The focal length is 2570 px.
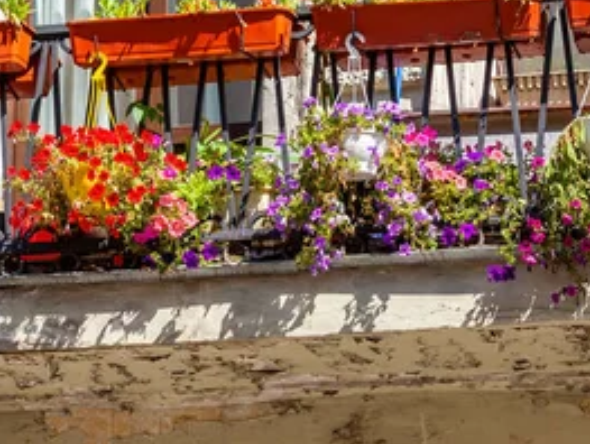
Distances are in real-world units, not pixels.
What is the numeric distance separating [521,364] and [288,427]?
947 mm

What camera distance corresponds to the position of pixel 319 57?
27.1 ft

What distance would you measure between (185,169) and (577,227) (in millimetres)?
1323

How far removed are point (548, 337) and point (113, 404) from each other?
1.73 meters

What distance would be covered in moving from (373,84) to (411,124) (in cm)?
22

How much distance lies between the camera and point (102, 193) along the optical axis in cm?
801

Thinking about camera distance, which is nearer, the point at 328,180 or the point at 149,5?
the point at 328,180

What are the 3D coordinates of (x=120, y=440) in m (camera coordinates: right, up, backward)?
(-0.61, -0.77, -9.03)

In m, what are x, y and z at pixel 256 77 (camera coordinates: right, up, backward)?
(-0.12, 0.47, -8.32)

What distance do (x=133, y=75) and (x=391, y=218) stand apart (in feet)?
4.00

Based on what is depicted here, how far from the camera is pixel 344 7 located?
26.4ft

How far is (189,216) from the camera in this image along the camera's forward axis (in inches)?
313

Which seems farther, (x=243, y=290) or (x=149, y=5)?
(x=149, y=5)

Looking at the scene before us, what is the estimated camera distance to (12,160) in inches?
371

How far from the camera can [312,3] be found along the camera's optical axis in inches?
321

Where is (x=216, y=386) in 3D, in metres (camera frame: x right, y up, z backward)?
(-0.27, -0.56, -8.72)

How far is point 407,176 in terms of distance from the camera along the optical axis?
7819mm

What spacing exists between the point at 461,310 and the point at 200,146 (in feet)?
3.43

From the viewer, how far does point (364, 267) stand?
7.84 meters

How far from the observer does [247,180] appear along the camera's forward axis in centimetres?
806

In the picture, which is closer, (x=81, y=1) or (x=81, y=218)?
(x=81, y=218)
